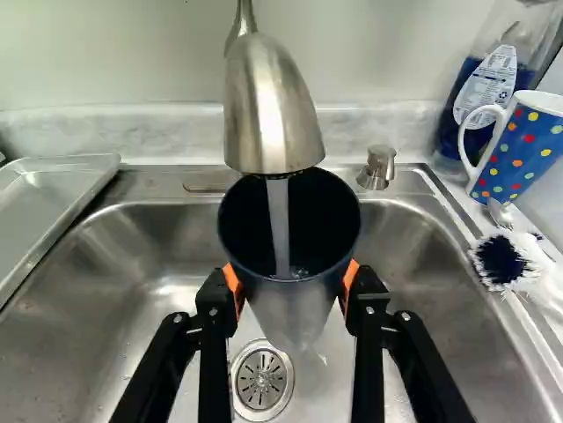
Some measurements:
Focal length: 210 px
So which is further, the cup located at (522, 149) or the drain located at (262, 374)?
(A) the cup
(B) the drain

(B)

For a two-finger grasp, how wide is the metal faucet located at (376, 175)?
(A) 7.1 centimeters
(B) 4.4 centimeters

(B)

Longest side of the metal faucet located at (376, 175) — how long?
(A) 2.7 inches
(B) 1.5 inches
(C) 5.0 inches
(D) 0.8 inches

(A)

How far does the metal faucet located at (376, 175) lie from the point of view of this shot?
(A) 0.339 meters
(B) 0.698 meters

(A)

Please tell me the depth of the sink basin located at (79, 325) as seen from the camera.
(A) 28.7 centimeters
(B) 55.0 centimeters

(A)

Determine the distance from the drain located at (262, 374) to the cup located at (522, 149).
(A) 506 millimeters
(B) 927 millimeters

(A)

